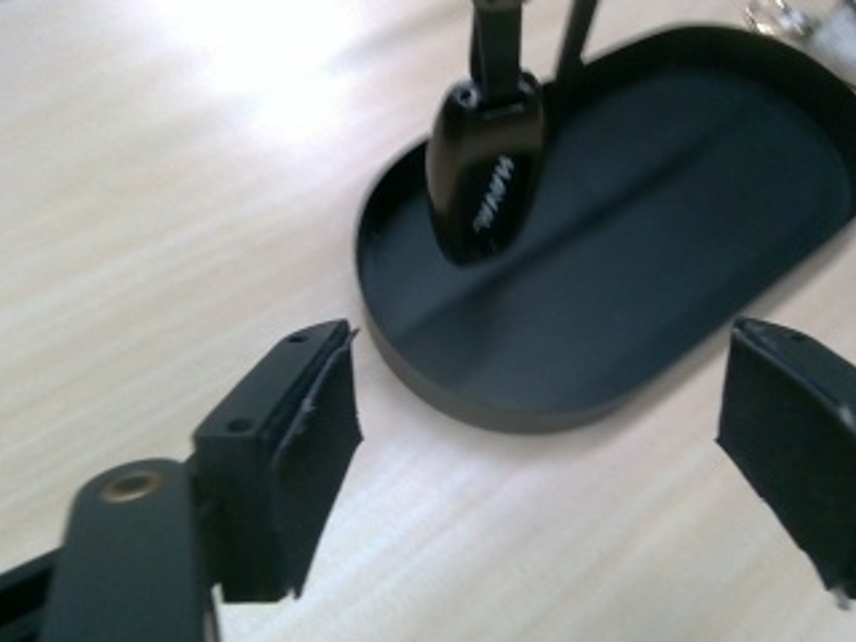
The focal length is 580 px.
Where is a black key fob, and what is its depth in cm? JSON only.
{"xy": [485, 167], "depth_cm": 18.9}
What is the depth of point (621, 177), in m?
0.31
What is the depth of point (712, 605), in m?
0.22
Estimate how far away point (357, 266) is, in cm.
24.1
